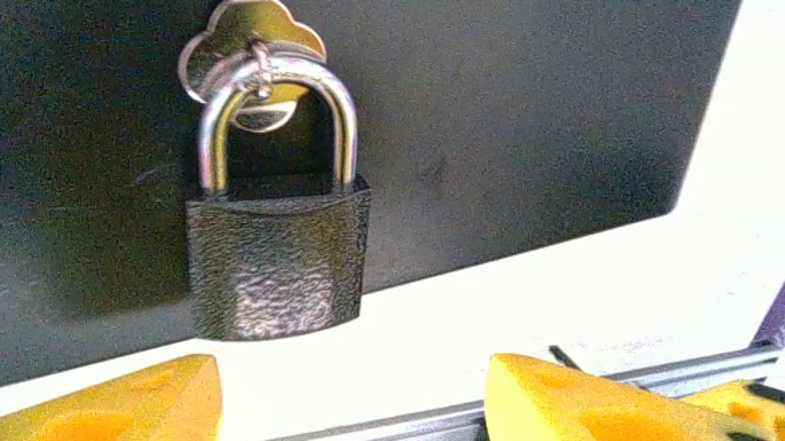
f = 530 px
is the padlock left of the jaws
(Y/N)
Y.

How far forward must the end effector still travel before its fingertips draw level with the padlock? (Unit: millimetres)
7 millimeters.

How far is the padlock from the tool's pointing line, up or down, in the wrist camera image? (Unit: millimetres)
21 millimeters up.

